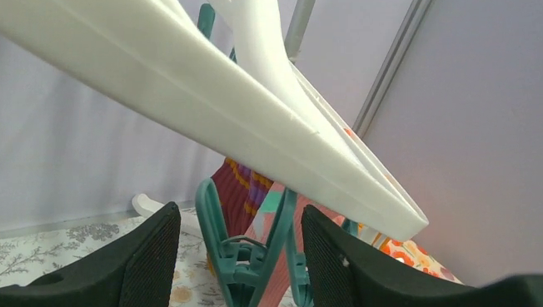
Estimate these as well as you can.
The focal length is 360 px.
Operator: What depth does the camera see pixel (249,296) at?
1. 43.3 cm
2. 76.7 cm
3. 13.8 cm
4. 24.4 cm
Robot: 3.
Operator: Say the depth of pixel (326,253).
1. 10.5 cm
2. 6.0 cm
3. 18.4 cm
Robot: 1.
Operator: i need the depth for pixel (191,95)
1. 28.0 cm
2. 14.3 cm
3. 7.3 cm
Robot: 3.
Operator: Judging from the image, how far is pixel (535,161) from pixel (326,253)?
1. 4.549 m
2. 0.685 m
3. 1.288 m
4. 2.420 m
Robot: 2.
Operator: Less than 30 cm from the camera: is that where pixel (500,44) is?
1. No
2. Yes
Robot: 1.
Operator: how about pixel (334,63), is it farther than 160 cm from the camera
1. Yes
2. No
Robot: 2.
